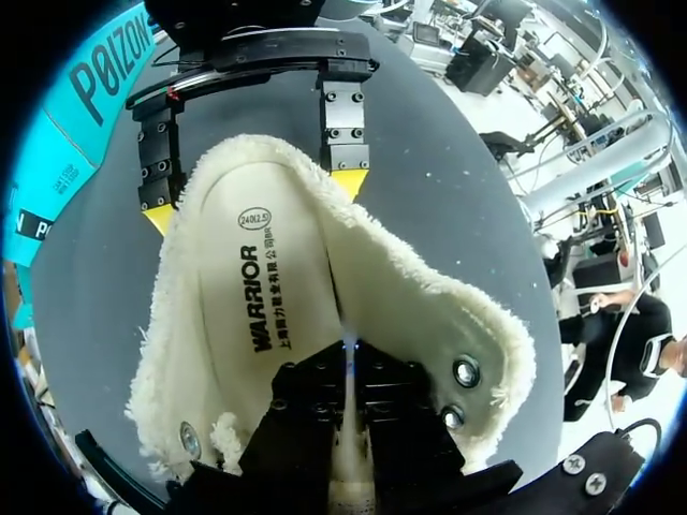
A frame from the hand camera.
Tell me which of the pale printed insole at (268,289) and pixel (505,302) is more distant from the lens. It's pixel (505,302).
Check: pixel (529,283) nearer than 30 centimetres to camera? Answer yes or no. yes
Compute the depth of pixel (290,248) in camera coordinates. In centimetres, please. About 10.4 centimetres.
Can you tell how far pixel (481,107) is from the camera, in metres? Roughly 1.347 metres.
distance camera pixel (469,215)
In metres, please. Close to 0.161 metres.
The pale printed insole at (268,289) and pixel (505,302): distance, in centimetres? About 17.5 centimetres.
